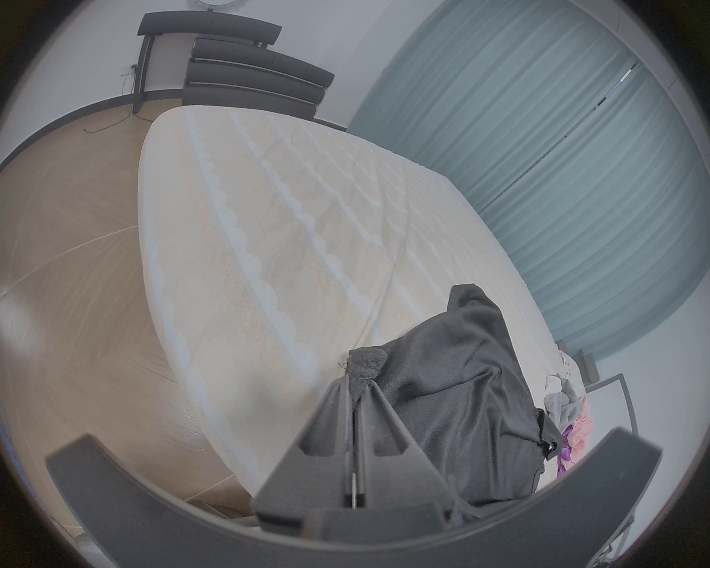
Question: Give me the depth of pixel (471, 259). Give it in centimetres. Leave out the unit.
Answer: 45

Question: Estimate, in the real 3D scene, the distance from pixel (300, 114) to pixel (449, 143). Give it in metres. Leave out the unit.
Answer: 1.36

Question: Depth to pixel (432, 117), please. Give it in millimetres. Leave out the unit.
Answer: 1229

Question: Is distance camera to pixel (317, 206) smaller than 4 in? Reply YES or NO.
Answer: NO

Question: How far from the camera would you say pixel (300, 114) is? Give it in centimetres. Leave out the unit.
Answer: 140

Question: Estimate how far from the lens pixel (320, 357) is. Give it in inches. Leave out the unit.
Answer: 6

